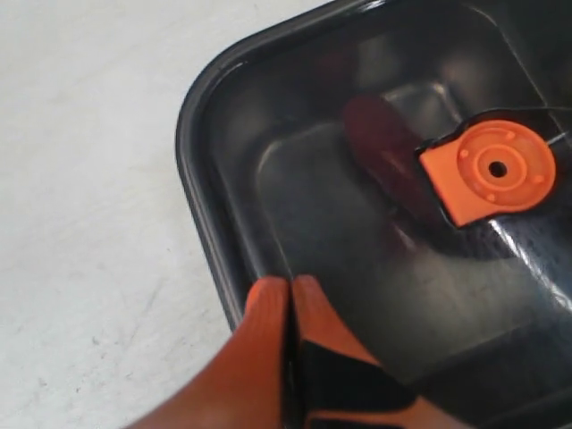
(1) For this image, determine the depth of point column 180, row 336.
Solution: 19.2cm
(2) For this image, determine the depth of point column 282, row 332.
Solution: 8.9cm
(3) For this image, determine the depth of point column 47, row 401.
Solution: 19.0cm
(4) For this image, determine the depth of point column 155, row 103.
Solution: 22.0cm
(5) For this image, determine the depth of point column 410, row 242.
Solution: 19.3cm
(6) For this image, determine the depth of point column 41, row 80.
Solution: 22.8cm
